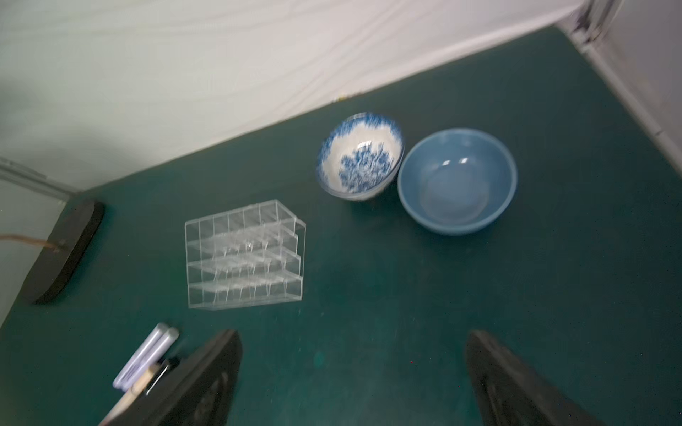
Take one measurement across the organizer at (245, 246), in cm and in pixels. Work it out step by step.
Physical size ≈ 15.5 cm
Edges: (242, 207), (250, 305)
Apparent size = √((250 − 242)² + (305 − 207)²) = 98 px
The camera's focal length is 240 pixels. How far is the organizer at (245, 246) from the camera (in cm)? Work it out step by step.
Depth = focal length × physical size ÷ apparent size = 240 × 15.5 ÷ 98 = 38.0 cm
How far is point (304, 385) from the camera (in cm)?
26.3
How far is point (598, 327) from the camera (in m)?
0.209
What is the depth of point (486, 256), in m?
0.260
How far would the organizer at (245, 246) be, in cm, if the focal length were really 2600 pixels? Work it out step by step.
Depth = focal length × physical size ÷ apparent size = 2600 × 15.5 ÷ 98 = 411.2 cm
